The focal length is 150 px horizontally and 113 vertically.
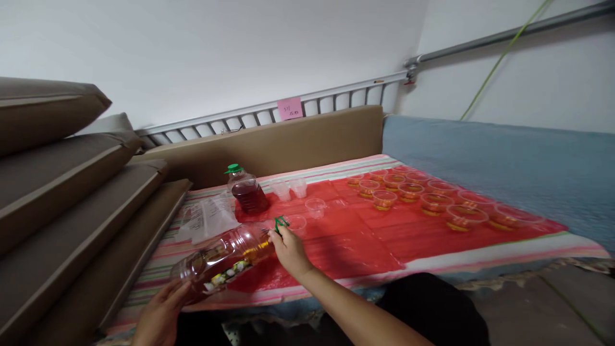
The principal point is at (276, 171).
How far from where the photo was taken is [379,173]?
65.4cm

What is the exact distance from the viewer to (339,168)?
33.88 inches

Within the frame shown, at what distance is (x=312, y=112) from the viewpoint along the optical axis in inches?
37.63

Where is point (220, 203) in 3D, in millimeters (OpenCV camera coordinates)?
(-252, 188, 675)

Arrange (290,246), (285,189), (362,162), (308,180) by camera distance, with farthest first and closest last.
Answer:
(362,162)
(308,180)
(285,189)
(290,246)

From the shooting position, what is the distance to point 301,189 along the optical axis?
0.651 meters

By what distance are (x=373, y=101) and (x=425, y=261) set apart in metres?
1.077

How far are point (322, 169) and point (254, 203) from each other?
1.536 feet

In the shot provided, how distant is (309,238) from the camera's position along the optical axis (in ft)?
1.560

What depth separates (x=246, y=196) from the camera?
24.12 inches

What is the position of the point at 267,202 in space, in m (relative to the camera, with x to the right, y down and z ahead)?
(-0.039, 0.185, 0.678)

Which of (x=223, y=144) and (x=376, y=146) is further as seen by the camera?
(x=376, y=146)

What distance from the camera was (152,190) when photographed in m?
0.656

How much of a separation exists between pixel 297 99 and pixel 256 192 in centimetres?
75.0

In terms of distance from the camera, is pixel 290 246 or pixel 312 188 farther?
pixel 312 188

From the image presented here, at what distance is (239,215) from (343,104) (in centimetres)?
104.1

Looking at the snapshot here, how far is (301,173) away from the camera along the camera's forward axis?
0.868 m

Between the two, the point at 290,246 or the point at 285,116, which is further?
the point at 285,116

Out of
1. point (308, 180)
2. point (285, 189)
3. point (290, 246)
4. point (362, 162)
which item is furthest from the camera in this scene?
point (362, 162)

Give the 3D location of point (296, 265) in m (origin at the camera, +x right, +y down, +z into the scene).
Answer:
(0.036, 0.224, 0.273)

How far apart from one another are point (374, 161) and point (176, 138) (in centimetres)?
126.8

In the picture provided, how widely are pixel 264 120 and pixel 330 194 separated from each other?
721mm

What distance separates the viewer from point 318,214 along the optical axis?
1.811 ft
